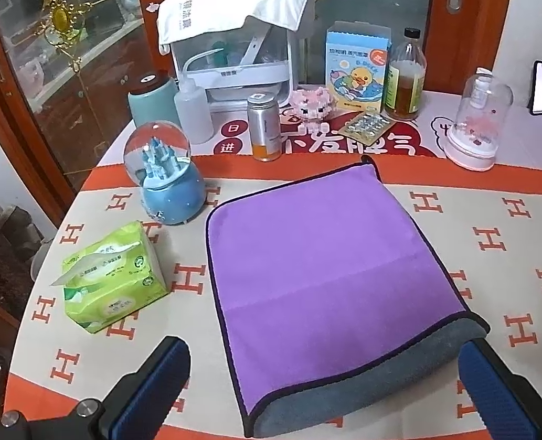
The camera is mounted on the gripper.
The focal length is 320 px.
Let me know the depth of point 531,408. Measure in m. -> Approx. 0.052 m.
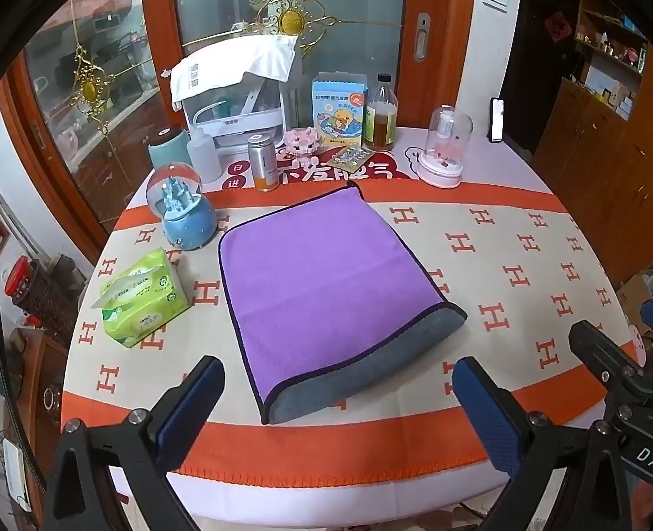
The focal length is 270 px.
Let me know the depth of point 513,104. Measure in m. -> Approx. 2.178 m.
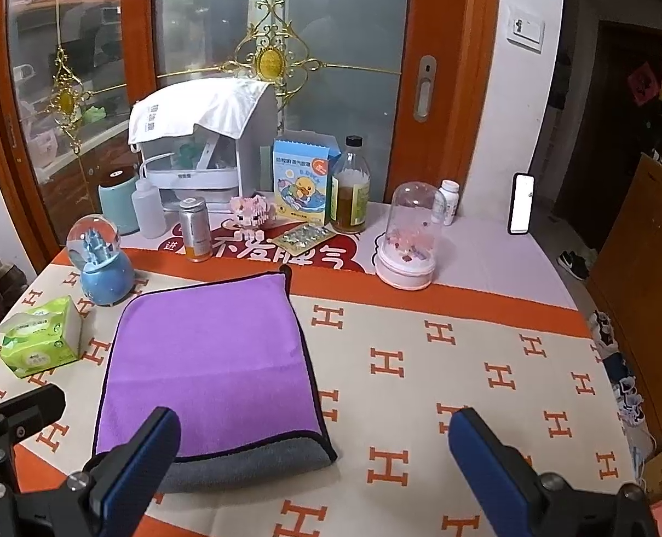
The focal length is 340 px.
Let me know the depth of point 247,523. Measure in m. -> Approx. 0.261 m.
